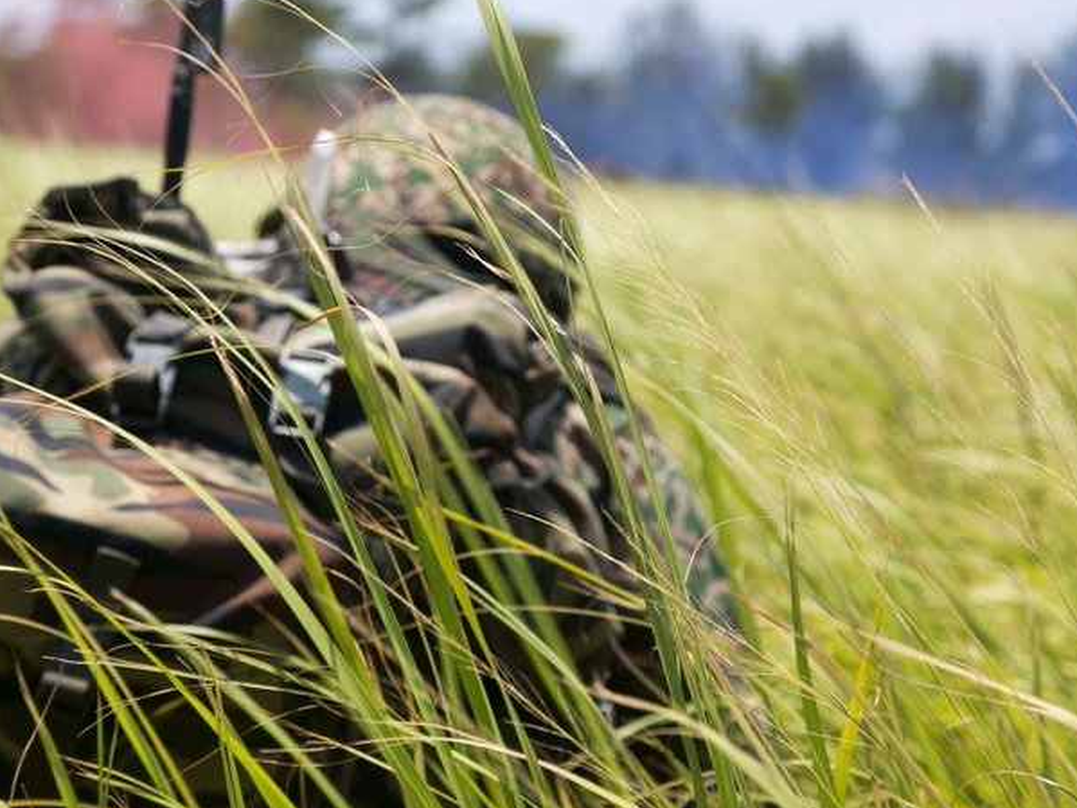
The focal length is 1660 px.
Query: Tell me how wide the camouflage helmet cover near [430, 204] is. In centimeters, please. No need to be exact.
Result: 24 cm
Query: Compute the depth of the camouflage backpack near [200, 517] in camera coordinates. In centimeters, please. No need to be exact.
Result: 124 cm
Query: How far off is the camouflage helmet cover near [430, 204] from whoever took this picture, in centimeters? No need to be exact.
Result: 153 cm
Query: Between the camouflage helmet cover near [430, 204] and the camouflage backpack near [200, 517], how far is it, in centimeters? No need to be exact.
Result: 43 cm
